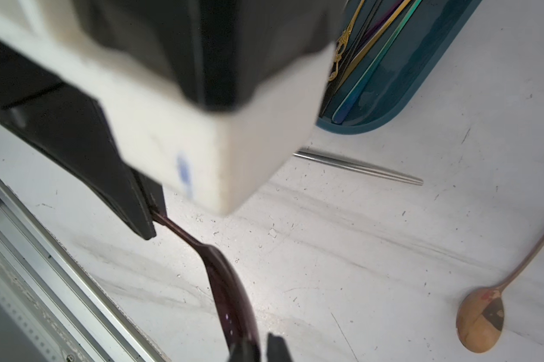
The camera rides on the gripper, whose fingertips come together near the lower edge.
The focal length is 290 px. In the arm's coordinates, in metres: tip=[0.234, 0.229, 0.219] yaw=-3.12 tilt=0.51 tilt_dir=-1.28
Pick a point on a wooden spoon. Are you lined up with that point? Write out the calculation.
Wooden spoon: at (480, 325)
Spot straight below the gripper: (289, 247)
Gap right in the image ≈ 0.165 m
Gap up in the image ≈ -0.054 m
Image right, in the arm's axes = (cos(yaw), sin(yaw)) = (cos(-3.12), sin(-3.12)) = (-1.000, -0.022)
Image up, in the arm's axes = (-sin(yaw), cos(yaw)) = (0.022, -1.000)
Move = gap right × image right + gap up × image up = 0.165 × (-1.000, -0.022) + (-0.054) × (0.022, -1.000) = (-0.166, 0.050) m
New position = tip + move = (0.234, 0.229) + (-0.166, 0.050) = (0.068, 0.279) m
Length of the move = √((-0.166)² + 0.050²) = 0.173 m
Lined up (within 0.02 m)? 0.173 ≥ 0.02, so no
